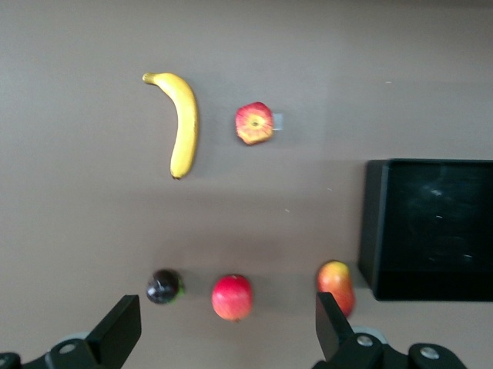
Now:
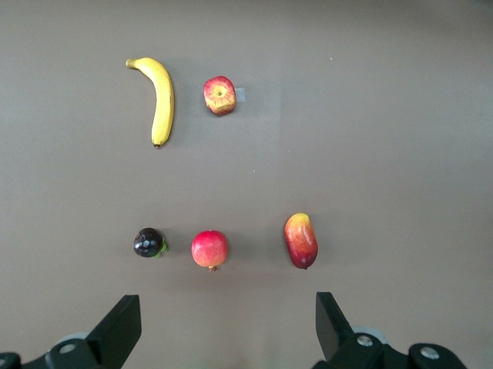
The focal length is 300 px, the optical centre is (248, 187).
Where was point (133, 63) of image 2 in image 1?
[151, 78]
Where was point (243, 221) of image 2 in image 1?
[271, 266]
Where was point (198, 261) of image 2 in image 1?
[219, 313]
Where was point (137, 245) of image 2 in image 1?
[150, 291]
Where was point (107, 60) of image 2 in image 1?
[120, 72]
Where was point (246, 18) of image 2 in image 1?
[290, 28]
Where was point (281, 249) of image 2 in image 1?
[312, 298]
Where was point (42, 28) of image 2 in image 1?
[44, 30]
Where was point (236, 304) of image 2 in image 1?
[257, 353]
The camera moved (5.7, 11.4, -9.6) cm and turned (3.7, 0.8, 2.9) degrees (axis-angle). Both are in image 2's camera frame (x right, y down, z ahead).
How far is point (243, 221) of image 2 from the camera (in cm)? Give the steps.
In image 1: (271, 266)
Lens distortion: small
With the camera's turn undone = (271, 266) rotated by (-3.7, -0.8, -2.9) degrees = (272, 286)
Parallax in y = 286 - 221 = 65 px
Pixels from centre = 286 - 187 = 99 px
Depth = (focal length × move down - pixels from centre × move ahead) / parallax = (300 × 11.4 - 99 × (-9.6)) / 65 = (3420 - (-950.4)) / 65 = 4370.4 / 65 = 67.2 cm
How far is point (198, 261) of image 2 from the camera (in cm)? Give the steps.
In image 1: (219, 313)
Lens distortion: small
With the camera's turn undone = (219, 313) rotated by (-3.7, -0.8, -2.9) degrees = (221, 338)
Parallax in y = 338 - 261 = 77 px
Pixels from centre = 338 - 187 = 151 px
Depth = (focal length × move down - pixels from centre × move ahead) / parallax = (300 × 11.4 - 151 × (-9.6)) / 77 = (3420 - (-1449.6)) / 77 = 4869.6 / 77 = 63.2 cm
